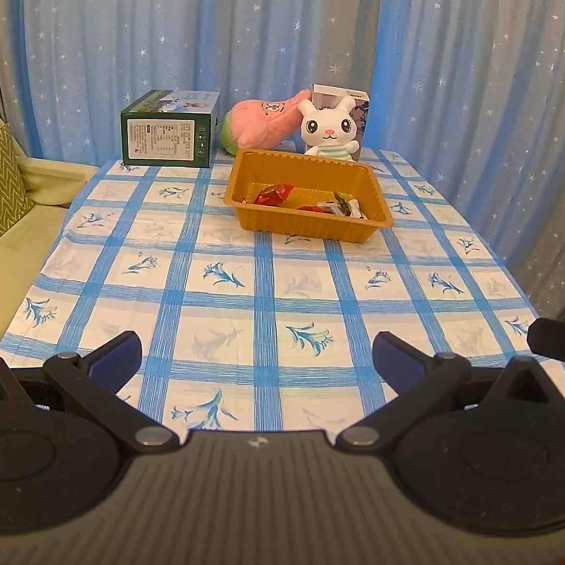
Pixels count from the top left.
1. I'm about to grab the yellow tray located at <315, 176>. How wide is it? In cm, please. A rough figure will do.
~27cm
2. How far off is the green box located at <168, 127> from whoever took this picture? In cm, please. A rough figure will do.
~72cm
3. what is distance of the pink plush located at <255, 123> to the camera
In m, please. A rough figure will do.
~0.78m
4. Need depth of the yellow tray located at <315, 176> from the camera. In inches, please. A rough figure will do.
~28in
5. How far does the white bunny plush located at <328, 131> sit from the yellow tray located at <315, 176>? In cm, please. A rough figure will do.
~11cm
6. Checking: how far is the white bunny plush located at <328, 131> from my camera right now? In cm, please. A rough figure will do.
~72cm
